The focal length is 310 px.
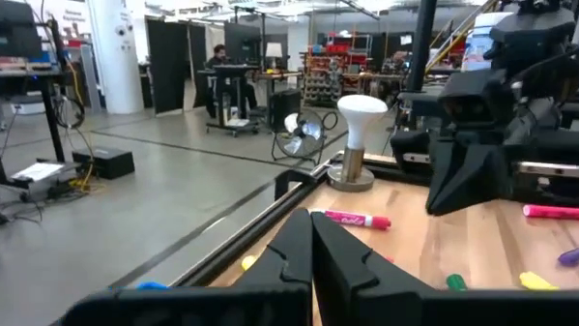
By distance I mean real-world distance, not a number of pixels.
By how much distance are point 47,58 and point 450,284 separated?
3368mm

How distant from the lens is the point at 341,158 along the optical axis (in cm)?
74.4

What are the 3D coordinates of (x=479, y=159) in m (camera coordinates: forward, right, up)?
(0.288, 0.175, 0.003)

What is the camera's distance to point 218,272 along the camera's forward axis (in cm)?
37.5

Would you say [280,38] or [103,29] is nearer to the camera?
[103,29]

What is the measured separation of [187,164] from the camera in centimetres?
321.1

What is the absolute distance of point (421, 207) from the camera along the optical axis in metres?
0.556

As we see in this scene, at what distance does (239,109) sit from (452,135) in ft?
14.118

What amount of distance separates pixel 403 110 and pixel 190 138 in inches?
141.37

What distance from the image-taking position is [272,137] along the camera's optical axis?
4.261 metres

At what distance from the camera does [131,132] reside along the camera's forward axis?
4.450 metres

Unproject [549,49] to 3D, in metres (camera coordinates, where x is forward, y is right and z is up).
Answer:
(0.290, 0.239, 0.104)

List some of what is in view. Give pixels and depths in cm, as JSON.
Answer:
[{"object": "white mushroom-shaped stand", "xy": [360, 136], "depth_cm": 61.3}]

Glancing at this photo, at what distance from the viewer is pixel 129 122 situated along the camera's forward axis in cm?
493.6

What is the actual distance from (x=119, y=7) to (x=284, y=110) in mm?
3062

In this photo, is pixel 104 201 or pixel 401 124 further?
pixel 104 201

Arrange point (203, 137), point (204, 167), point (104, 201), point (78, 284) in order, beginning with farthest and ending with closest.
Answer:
point (203, 137)
point (204, 167)
point (104, 201)
point (78, 284)

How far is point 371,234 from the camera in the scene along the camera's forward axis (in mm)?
470
